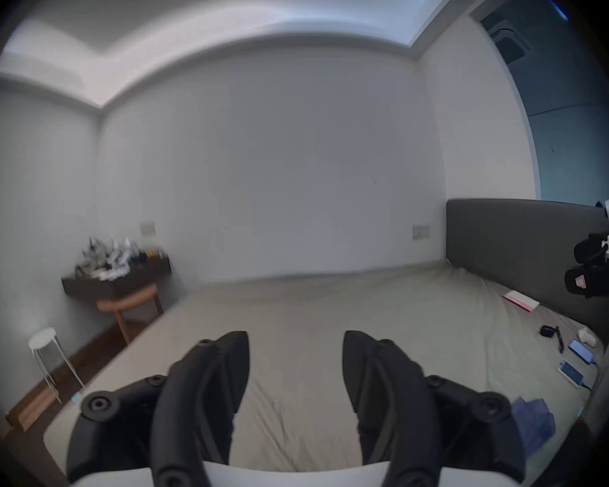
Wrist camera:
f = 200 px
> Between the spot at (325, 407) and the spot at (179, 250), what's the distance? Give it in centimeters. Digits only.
145.8
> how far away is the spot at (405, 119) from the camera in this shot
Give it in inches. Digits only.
48.5
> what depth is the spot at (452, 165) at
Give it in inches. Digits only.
47.1
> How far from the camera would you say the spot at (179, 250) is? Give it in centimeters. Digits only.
133.9
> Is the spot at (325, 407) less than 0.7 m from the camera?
yes
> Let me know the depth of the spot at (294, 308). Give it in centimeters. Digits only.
95.8
